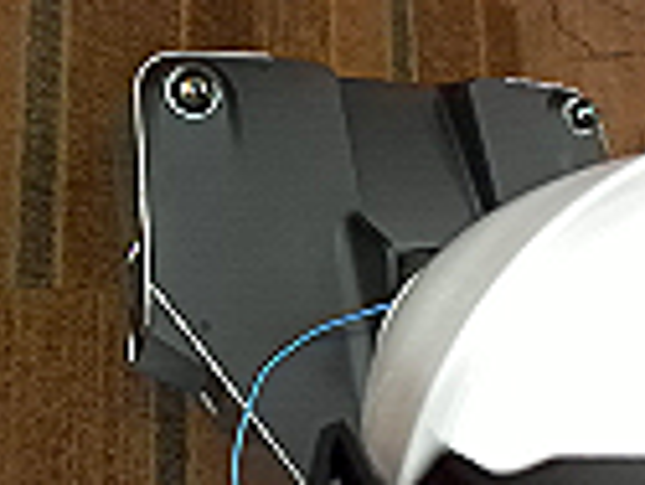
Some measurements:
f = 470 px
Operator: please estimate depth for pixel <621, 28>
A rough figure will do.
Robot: Around 122 cm.
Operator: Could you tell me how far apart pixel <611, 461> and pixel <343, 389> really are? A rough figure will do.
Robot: ~33 cm
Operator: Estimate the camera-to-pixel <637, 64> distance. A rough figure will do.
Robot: 123 cm, roughly.
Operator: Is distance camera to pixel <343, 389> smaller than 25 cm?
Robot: No.
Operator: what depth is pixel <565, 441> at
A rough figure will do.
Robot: Looks like 16 cm.
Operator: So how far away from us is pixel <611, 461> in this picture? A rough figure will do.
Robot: It's about 12 cm away.
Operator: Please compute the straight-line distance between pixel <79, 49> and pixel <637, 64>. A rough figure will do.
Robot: Around 129 cm, point to point.
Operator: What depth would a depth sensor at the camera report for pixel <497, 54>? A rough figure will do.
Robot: 104 cm or so.
